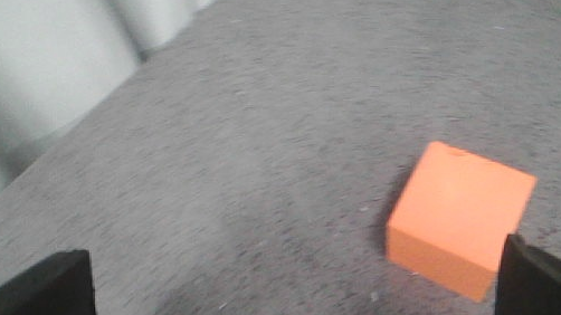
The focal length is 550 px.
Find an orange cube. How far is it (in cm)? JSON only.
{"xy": [462, 201], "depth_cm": 29.9}
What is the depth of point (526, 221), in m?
0.350
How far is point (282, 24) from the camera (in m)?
0.471
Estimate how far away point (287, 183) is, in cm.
39.0
